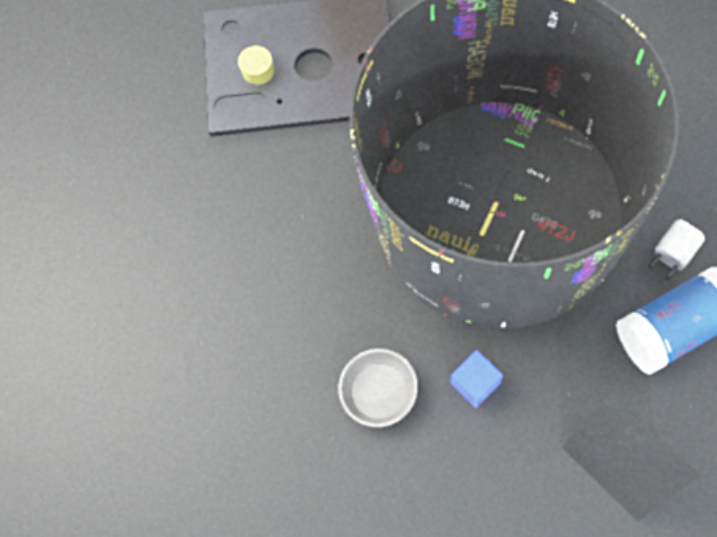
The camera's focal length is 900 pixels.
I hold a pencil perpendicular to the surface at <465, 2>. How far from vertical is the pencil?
Around 90 deg.
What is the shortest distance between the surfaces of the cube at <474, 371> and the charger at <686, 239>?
Around 18.1 cm.
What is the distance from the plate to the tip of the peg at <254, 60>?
Around 1.9 cm.
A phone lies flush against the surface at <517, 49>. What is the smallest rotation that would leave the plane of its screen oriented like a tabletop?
Around 88 deg.
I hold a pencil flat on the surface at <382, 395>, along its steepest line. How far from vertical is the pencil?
Around 90 deg.
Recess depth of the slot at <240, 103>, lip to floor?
Around 0.3 cm.
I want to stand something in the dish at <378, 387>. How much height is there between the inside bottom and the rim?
Around 1.7 cm.
